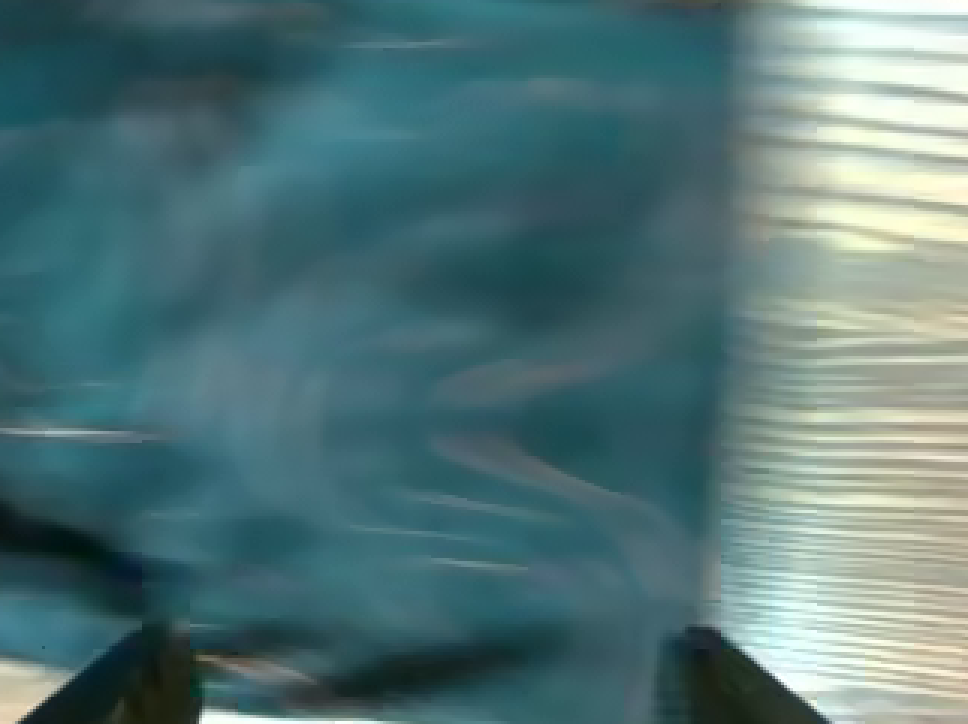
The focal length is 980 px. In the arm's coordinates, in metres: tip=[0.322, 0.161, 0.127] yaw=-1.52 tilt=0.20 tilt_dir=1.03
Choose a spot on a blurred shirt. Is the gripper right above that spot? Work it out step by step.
Blurred shirt: at (248, 260)
Going straight down, the gripper lands at: (528, 291)
Error right in the image ≈ -0.066 m
Error up in the image ≈ 0.003 m
Image right, in the arm's axes = (cos(yaw), sin(yaw)) = (cos(-1.52), sin(-1.52)) = (0.051, -0.999)
Image up, in the arm's axes = (-sin(yaw), cos(yaw)) = (0.999, 0.051)
Move = error right × image right + error up × image up = -0.066 × (0.051, -0.999) + 0.003 × (0.999, 0.051) = (0.000, 0.066) m
Goal = tip + move = (0.322, 0.161) + (0.000, 0.066) = (0.322, 0.227) m
Distance to move = √(0.000² + 0.066²) = 0.066 m
Lined up (within 0.02 m)? 0.066 ≥ 0.02, so no
